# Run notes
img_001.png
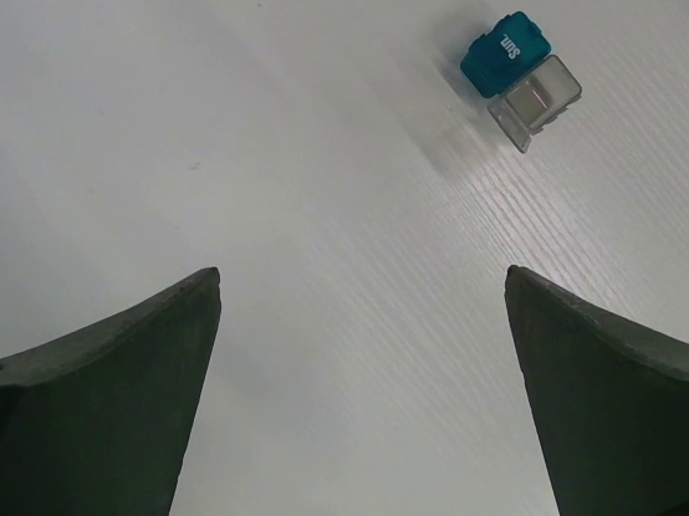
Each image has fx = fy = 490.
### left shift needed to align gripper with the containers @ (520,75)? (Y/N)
N

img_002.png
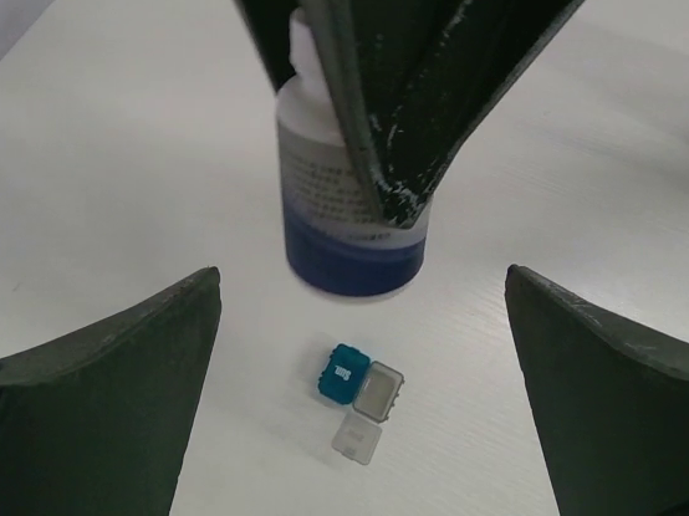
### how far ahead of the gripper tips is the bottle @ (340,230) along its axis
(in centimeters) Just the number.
0.8

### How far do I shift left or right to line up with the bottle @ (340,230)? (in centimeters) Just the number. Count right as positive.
-0.7

